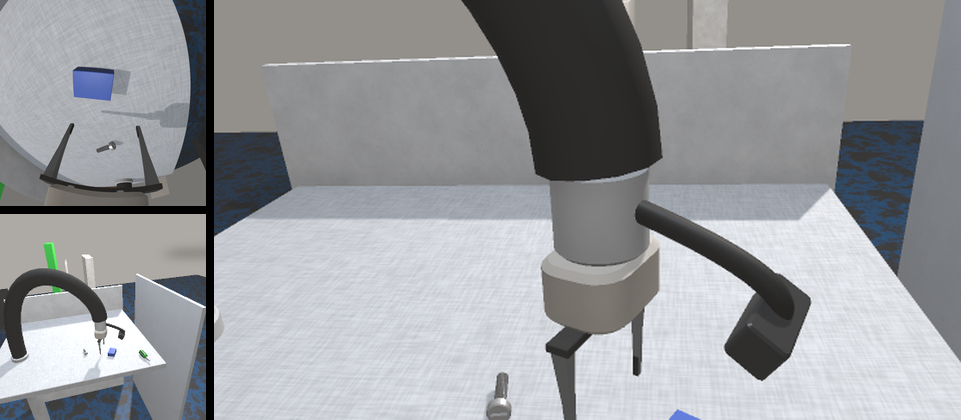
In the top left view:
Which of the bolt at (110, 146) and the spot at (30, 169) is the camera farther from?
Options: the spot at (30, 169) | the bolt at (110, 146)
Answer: the spot at (30, 169)
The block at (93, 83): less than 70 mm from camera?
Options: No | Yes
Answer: No
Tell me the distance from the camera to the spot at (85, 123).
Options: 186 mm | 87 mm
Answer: 186 mm
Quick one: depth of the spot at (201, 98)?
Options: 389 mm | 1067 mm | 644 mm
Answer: 1067 mm
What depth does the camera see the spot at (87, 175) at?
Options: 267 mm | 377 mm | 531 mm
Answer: 377 mm
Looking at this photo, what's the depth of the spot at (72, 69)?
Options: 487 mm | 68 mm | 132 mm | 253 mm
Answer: 132 mm
